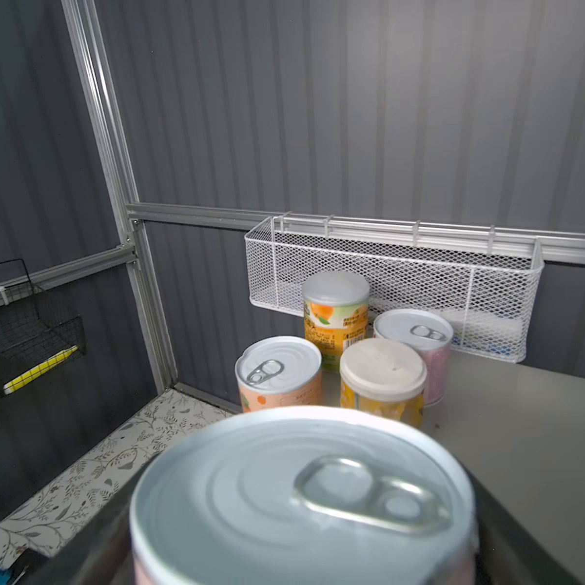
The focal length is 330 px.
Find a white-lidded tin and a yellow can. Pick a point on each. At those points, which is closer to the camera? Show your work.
White-lidded tin: pixel (420, 330), depth ≈ 32.1 cm
Yellow can: pixel (381, 366), depth ≈ 25.1 cm
Depths: 25.1 < 32.1
Closer: yellow can
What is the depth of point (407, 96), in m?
0.441
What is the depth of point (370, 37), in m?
0.437
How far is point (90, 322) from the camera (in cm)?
75.7
